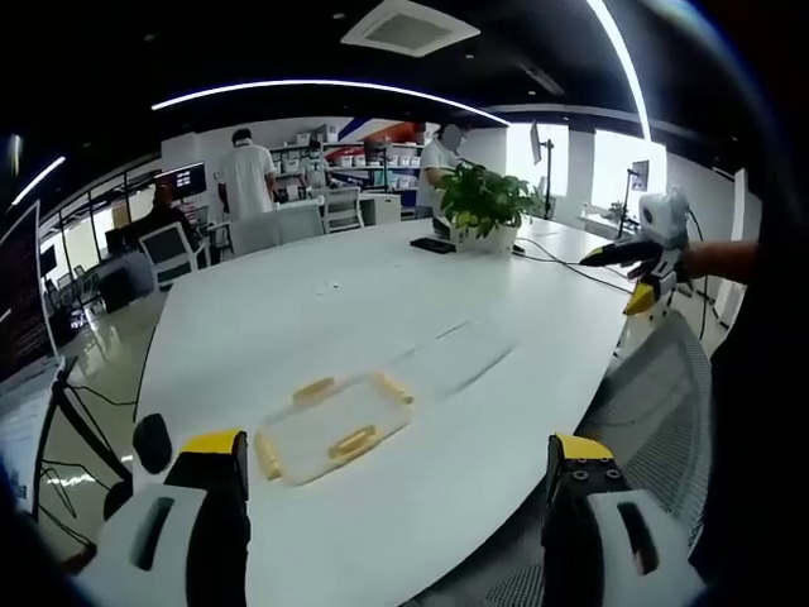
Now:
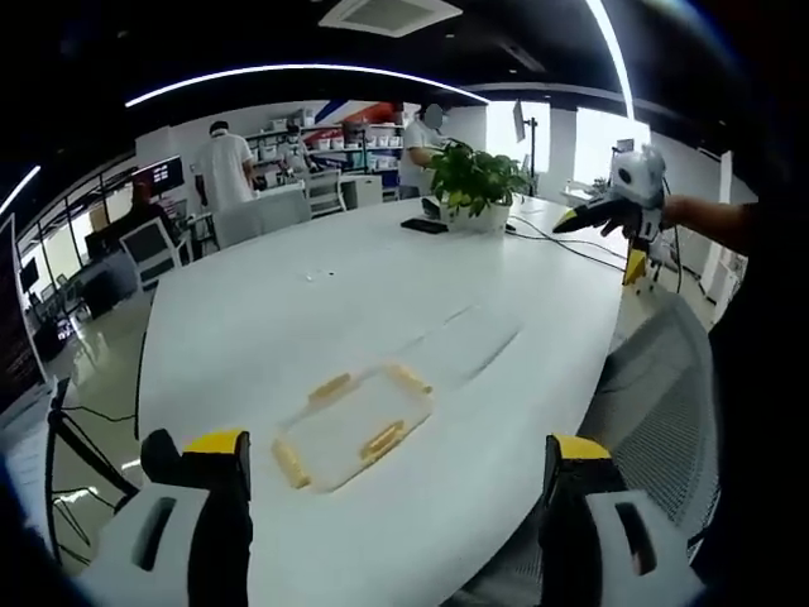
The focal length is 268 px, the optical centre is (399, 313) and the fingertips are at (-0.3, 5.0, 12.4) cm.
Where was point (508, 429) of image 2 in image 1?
[487, 444]
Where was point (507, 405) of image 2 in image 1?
[490, 420]
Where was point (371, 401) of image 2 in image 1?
[350, 406]
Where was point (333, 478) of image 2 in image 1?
[303, 473]
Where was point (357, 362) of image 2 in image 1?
[344, 368]
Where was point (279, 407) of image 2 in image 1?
[267, 403]
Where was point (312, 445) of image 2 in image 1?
[291, 442]
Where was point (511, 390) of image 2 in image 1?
[496, 406]
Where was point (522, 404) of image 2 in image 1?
[506, 420]
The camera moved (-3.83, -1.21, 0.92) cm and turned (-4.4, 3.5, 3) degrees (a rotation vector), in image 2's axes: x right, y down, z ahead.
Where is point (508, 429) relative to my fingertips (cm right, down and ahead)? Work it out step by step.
Match in image 1: (487, 444)
Lens distortion: too large to triangulate
Depth ~ 28.0 cm
Right of the camera ~ 13.1 cm
Down from the camera ~ 13.9 cm
From the fingertips = (right, down, depth) - fingertips = (13.1, 13.9, 28.0) - (-0.3, 5.0, 12.4) = (13.4, 8.9, 15.6) cm
Between the fingers? no
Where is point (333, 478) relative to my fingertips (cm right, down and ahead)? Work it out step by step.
Match in image 1: (303, 473)
Lens distortion: too large to triangulate
Depth ~ 23.6 cm
Right of the camera ~ -7.0 cm
Down from the camera ~ 17.4 cm
From the fingertips = (right, down, depth) - fingertips = (-7.0, 17.4, 23.6) - (-0.3, 5.0, 12.4) = (-6.7, 12.4, 11.2) cm
Between the fingers? no
